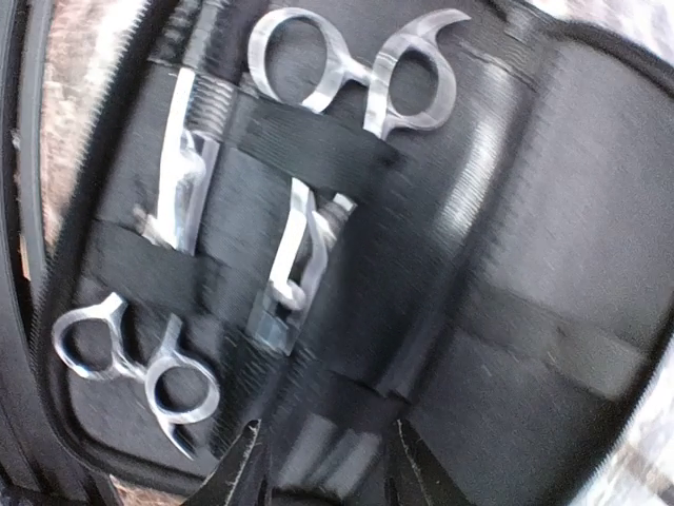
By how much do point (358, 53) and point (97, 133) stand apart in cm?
7.7

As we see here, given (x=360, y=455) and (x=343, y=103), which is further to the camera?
(x=360, y=455)

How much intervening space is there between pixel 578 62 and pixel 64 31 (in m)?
0.170

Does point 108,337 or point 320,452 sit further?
point 320,452

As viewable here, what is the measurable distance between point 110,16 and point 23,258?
85 millimetres

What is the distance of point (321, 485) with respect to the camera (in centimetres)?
12.8

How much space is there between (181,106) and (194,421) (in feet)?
0.324

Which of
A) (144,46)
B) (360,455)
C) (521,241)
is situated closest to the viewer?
(144,46)

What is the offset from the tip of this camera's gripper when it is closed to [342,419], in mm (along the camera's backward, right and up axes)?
(-26, 5, -7)

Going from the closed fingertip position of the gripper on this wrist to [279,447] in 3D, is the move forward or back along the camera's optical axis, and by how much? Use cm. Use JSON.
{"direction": "forward", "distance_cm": 2.6}

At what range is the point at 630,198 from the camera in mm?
95

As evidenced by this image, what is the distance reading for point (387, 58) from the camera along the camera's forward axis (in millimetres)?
90

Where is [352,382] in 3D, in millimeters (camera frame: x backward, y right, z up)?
(-115, 8, -43)

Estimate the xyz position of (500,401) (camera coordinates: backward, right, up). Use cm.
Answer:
(-12.0, 6.7, -5.7)

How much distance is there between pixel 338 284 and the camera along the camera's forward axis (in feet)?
0.347

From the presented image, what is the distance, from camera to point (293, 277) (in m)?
0.103

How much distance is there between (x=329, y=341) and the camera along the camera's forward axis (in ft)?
0.360

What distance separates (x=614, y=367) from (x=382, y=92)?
0.130m

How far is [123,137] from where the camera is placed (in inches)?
3.58

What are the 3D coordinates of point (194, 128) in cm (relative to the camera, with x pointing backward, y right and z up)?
(-9.1, -3.7, 3.4)

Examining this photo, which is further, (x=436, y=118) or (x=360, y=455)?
(x=360, y=455)

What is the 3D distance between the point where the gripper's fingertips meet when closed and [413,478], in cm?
3.1

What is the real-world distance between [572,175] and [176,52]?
0.422ft

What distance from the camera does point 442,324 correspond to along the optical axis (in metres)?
0.115

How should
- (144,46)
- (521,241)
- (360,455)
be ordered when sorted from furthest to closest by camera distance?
(360,455)
(521,241)
(144,46)

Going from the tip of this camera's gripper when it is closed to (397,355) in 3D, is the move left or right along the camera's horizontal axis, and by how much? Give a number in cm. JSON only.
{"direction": "right", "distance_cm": 2.3}

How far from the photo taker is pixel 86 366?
0.101 metres
